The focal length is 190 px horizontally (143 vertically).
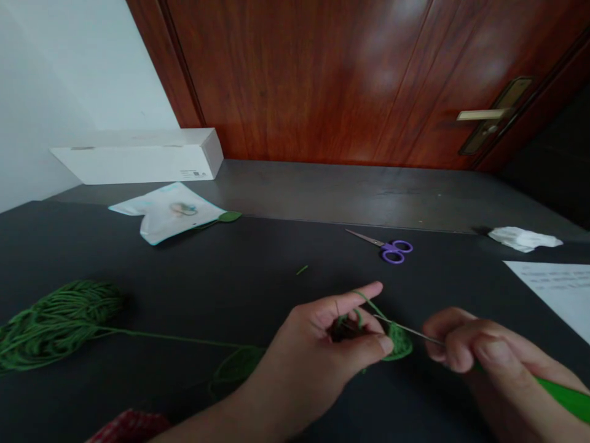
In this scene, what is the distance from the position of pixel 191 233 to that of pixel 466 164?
2.902 feet

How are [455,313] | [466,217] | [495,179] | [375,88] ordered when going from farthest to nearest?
[495,179]
[375,88]
[466,217]
[455,313]

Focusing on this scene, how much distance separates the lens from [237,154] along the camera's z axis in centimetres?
73.8

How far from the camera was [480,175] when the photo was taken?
0.642m

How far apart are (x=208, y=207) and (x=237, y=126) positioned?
430 millimetres

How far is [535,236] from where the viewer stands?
1.115ft

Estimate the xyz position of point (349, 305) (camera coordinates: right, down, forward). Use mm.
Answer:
(46, 93, 166)

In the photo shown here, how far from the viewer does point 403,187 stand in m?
0.542

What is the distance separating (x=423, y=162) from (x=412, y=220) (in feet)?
1.392

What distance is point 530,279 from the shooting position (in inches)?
11.61

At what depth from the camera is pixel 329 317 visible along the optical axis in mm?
157

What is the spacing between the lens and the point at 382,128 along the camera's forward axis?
1.968 ft

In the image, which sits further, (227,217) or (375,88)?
(375,88)

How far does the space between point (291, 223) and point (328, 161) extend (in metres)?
0.463

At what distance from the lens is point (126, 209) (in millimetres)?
361

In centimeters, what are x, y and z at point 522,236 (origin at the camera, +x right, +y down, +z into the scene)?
(39.2, 3.5, 33.7)

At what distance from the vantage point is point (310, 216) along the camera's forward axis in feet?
1.337

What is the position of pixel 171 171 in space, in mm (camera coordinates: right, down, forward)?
(-334, -179, 520)

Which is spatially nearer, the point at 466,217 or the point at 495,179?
the point at 466,217

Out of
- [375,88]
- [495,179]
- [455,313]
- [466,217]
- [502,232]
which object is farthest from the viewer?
[495,179]

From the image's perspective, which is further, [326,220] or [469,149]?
[469,149]

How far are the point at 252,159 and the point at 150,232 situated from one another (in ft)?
1.737

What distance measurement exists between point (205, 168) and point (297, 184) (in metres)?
0.262
